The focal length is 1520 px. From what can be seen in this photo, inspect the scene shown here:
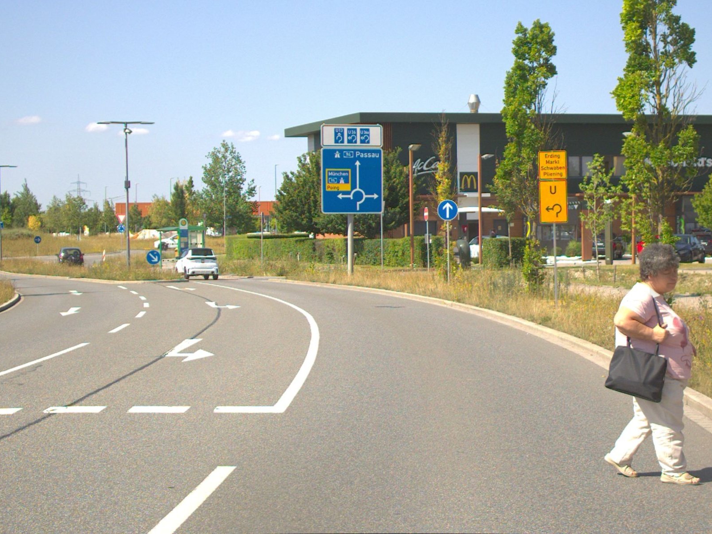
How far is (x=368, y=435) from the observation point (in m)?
12.0

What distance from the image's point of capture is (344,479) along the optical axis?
972 cm

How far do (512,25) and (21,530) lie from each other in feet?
82.8

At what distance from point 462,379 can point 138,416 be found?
4605 mm

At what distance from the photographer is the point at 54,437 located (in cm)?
1168

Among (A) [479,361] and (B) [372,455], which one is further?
(A) [479,361]

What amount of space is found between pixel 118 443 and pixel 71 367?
7508mm

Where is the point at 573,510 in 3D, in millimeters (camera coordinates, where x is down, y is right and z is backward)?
(1378, 1238, -8669)

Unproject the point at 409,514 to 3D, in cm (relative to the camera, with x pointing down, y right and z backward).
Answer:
(137, 30, -852)

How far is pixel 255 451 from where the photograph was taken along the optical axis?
36.0ft

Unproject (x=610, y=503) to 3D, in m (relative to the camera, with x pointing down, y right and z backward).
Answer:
(1.37, 1.49, -8.92)

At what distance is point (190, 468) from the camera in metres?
10.2

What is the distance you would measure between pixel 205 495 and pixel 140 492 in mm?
438

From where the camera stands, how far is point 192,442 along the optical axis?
37.5ft

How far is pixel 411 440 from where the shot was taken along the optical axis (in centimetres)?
1160

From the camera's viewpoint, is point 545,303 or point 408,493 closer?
point 408,493

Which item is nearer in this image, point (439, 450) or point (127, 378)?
point (439, 450)

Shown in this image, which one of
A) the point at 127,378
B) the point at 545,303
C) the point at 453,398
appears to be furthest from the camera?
the point at 545,303

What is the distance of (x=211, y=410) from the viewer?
13550 millimetres

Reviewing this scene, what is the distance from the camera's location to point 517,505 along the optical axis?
887 cm

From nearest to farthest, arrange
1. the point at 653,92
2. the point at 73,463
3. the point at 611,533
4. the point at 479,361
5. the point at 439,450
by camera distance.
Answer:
the point at 611,533 → the point at 73,463 → the point at 439,450 → the point at 479,361 → the point at 653,92

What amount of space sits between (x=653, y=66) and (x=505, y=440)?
13096mm

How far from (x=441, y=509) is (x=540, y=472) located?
177 centimetres
